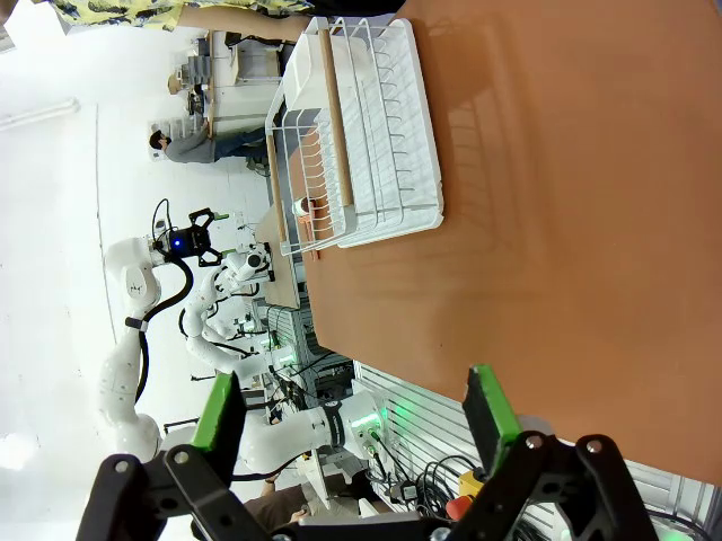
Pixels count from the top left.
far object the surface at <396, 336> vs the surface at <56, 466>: the surface at <56, 466>
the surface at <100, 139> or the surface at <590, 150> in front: the surface at <590, 150>
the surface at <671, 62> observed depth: 211 mm
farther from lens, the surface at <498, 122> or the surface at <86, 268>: the surface at <86, 268>
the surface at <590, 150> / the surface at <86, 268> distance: 3752 mm
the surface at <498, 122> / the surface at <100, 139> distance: 3830 mm
